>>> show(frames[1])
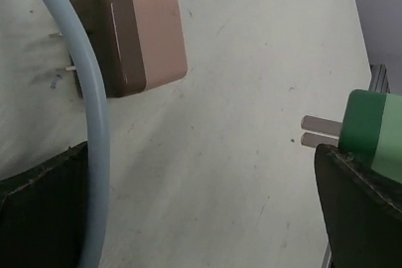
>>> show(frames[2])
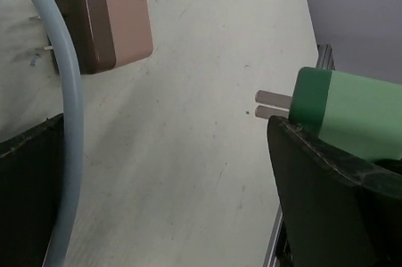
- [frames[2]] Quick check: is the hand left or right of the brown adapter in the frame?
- right
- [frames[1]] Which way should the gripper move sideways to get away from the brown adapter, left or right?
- right
